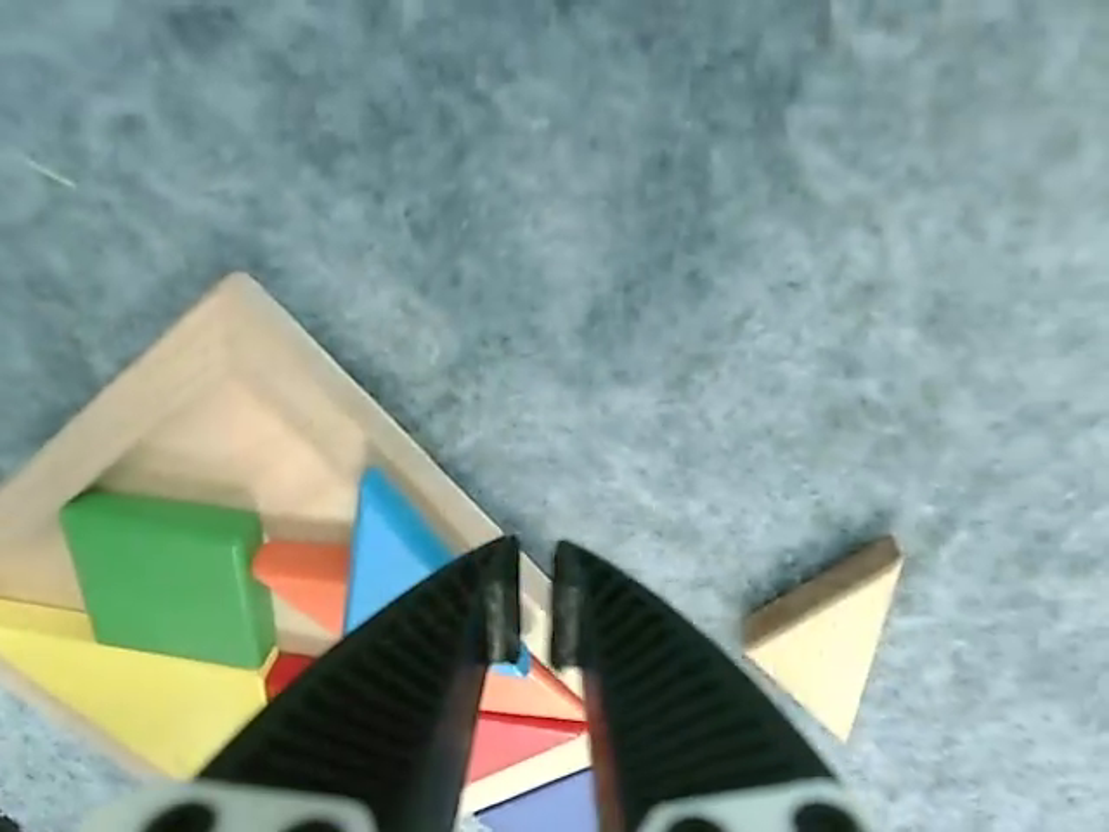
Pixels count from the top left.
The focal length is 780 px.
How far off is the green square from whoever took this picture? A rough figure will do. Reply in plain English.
The distance between the lens and the green square is 6 in.
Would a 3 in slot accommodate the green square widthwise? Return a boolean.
True
